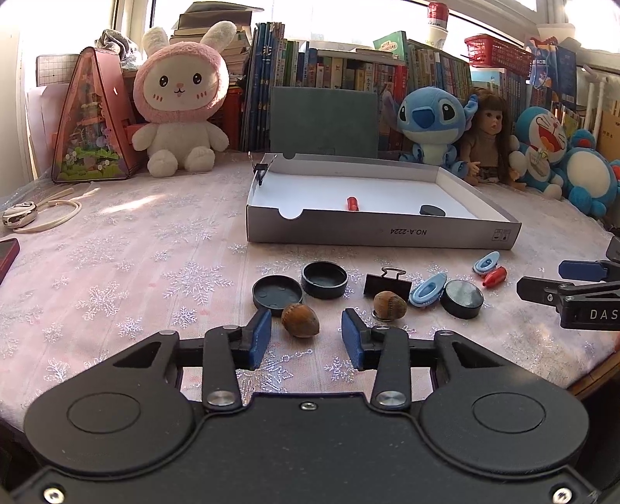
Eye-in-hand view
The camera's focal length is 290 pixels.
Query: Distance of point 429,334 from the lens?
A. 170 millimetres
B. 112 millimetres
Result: A
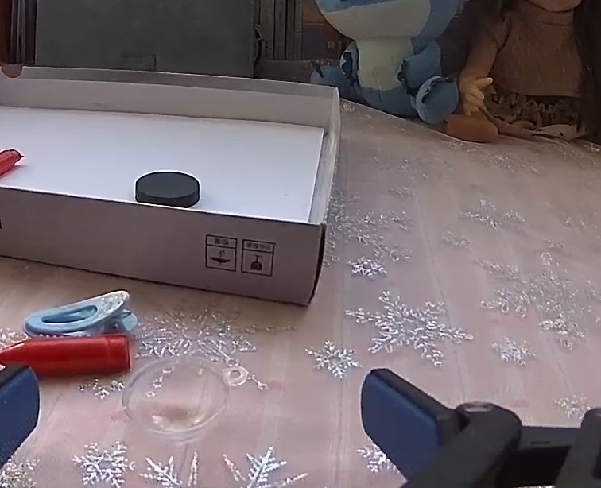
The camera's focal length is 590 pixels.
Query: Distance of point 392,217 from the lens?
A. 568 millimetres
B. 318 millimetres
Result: B
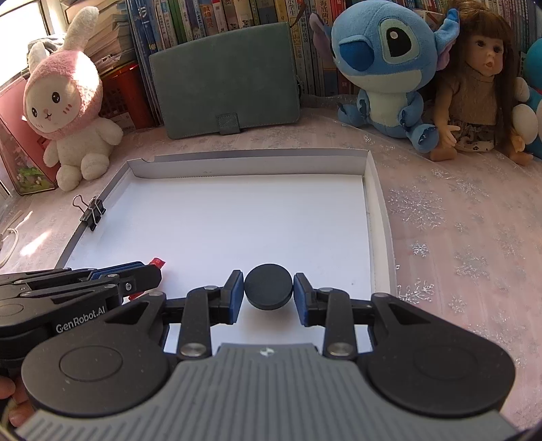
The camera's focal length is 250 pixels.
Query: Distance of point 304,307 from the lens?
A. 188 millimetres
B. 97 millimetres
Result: B
